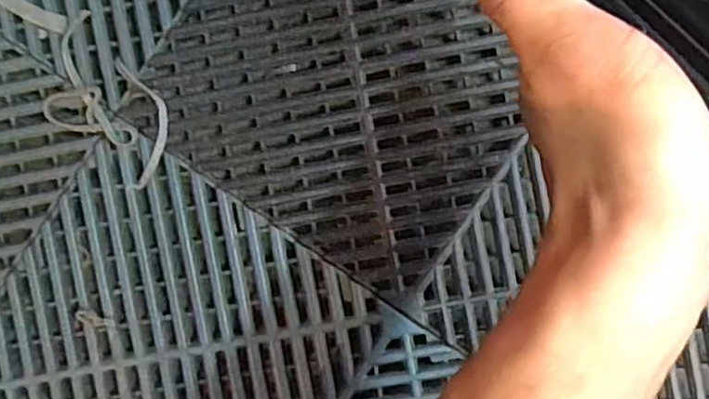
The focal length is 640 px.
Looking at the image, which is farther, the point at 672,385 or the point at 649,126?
the point at 672,385

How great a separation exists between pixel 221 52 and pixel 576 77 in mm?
242

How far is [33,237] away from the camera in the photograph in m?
0.37

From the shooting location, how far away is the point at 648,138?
168 millimetres

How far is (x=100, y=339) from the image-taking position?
0.37 metres

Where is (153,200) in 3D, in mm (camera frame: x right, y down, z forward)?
(-116, 1, 367)

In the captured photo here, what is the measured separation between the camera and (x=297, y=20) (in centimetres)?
36.6

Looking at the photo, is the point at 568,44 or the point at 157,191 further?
the point at 157,191

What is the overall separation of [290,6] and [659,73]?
0.791 ft

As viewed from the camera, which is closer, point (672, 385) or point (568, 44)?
point (568, 44)

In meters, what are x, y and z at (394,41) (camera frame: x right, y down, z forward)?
(0.022, -0.090, 0.365)

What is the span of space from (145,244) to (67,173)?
0.06 m

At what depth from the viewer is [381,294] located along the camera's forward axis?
361mm

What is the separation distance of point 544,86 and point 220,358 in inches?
10.14

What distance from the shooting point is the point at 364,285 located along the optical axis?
363 millimetres

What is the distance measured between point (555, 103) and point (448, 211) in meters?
0.18

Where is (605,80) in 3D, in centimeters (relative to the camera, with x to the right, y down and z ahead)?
(6.7, -3.2, 17.2)

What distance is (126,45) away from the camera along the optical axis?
0.36 metres

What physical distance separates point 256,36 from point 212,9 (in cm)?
3.0

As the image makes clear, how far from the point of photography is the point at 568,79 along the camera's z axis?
7.09 inches

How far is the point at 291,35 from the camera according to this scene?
36.6 cm
